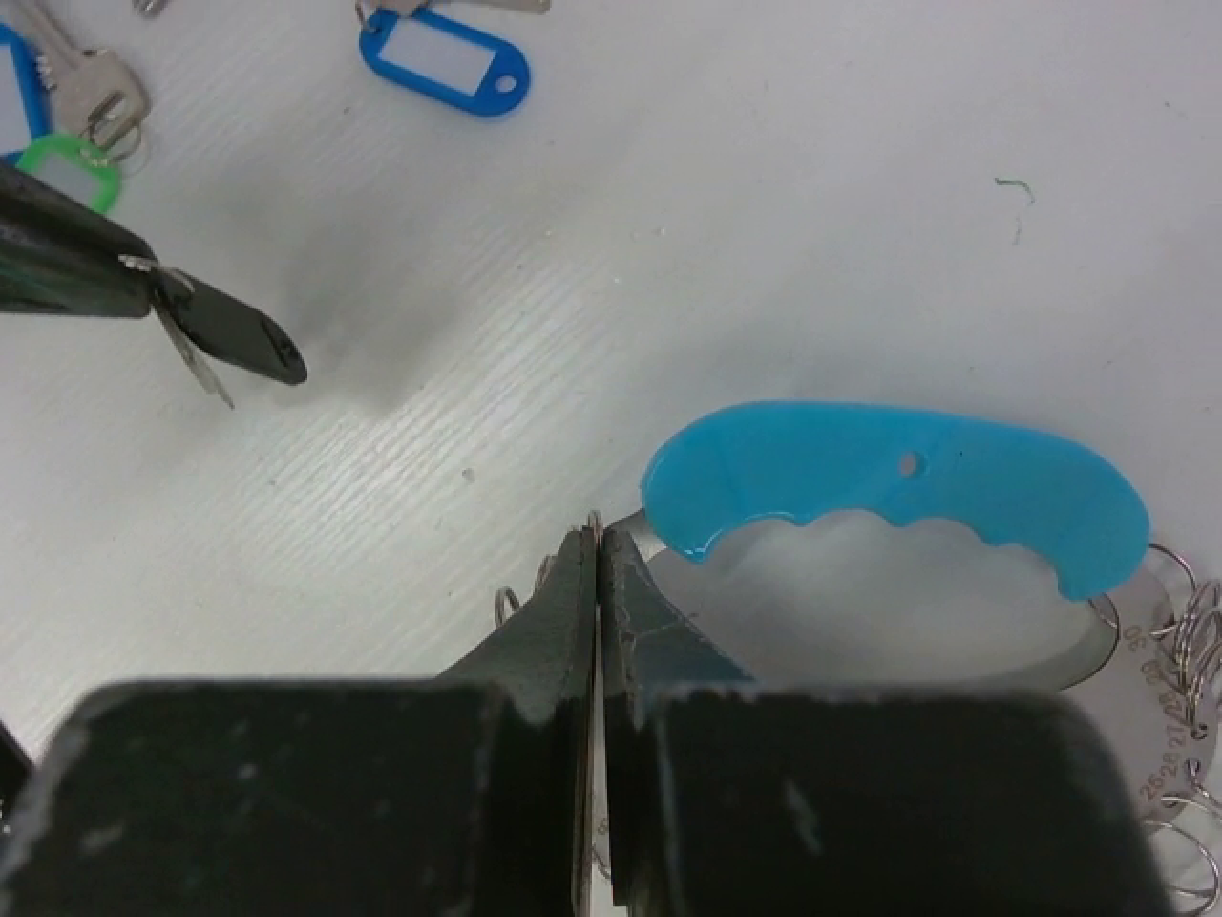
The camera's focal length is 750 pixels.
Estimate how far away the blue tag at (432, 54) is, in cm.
20.5
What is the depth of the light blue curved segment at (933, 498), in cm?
16.4
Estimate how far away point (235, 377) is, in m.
0.21
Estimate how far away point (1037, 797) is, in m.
0.03
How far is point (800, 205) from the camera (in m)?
0.19
